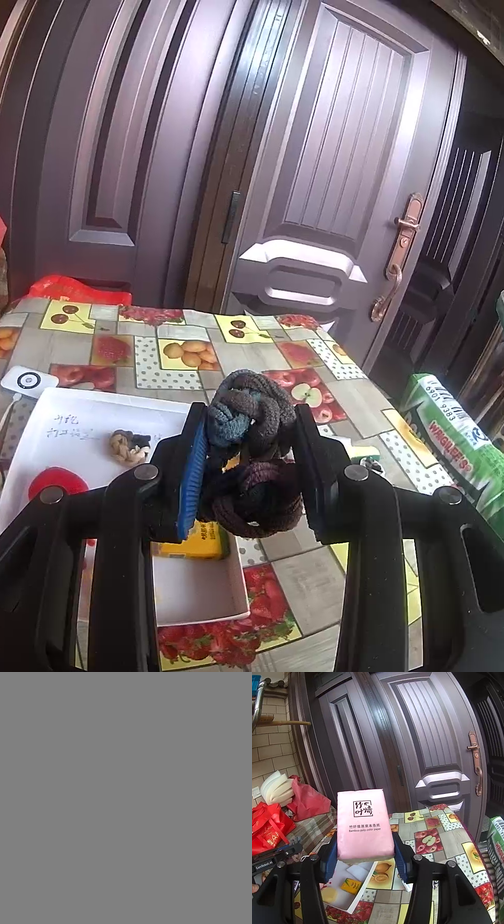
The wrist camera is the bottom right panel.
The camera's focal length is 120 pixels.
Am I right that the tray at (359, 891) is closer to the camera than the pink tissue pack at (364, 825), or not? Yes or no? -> No.
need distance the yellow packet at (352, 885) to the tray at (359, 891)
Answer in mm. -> Roughly 45 millimeters.
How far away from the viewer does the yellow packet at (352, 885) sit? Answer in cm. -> Roughly 32.0 centimeters.
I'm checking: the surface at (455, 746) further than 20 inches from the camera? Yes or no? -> Yes.
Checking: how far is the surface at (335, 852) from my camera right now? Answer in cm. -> Roughly 8.4 centimeters.
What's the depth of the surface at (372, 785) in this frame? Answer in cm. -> Roughly 105.3 centimeters.
